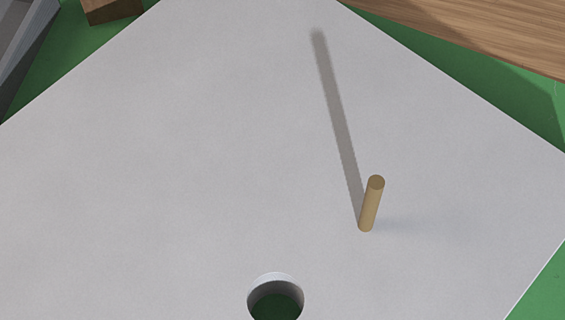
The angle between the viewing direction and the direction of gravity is 29 deg.
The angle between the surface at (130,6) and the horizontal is 90 deg.
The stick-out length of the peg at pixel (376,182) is 1.5 inches.
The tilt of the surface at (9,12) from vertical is 90 deg.
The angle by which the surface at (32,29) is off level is 90 deg.
